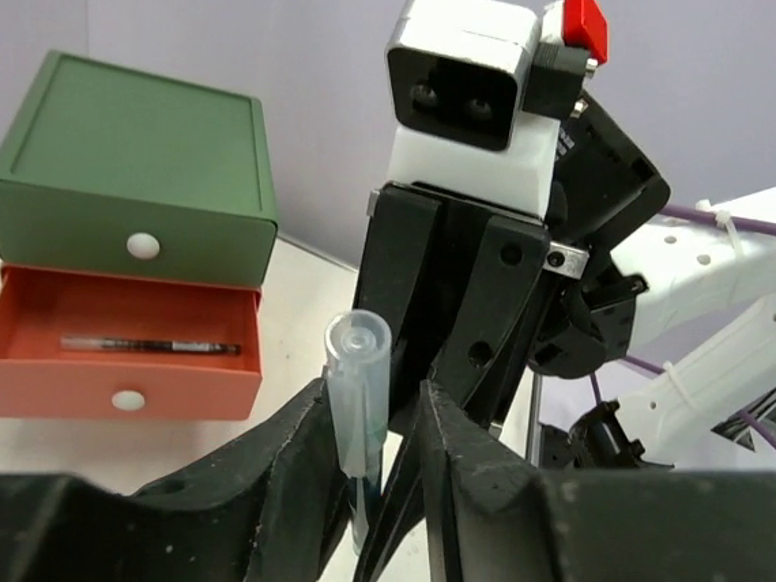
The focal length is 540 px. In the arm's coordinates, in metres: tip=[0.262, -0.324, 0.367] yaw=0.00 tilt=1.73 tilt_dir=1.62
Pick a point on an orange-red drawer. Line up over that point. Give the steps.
Orange-red drawer: pixel (26, 375)
Where the gripper would land: (285, 580)
Error right in the picture ≈ -0.178 m
Error up in the picture ≈ 0.139 m
Picture right, in the arm's axes = (cos(yaw), sin(yaw)) = (cos(0.00), sin(0.00)) = (1.000, 0.000)
Picture up, in the arm's axes = (-sin(yaw), cos(yaw)) = (0.000, 1.000)
Move = error right × picture right + error up × picture up = -0.178 × (1.000, 0.000) + 0.139 × (0.000, 1.000) = (-0.178, 0.139) m
Target = tip + move = (0.262, -0.324) + (-0.178, 0.139) = (0.084, -0.185) m
Length of the move = √((-0.178)² + 0.139²) = 0.226 m
Lined up already (within 0.02 m)? 0.226 ≥ 0.02, so no
